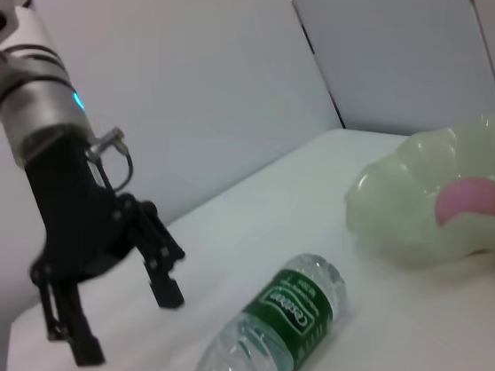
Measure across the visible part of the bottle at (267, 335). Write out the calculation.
Real span ≈ 6.2 cm
Edges: (239, 311), (302, 364)
Apparent span = √((302 − 239)² + (364 − 311)²) = 82 px
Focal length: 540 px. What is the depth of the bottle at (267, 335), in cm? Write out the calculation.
Depth = focal length × real span ÷ apparent span = 540 × 6.2 ÷ 82 = 40.8 cm
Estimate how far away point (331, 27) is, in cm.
82.8
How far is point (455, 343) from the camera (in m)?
0.378
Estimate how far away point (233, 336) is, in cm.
39.9
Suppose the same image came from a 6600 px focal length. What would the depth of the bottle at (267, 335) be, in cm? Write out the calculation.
Depth = focal length × real span ÷ apparent span = 6600 × 6.2 ÷ 82 = 499.0 cm
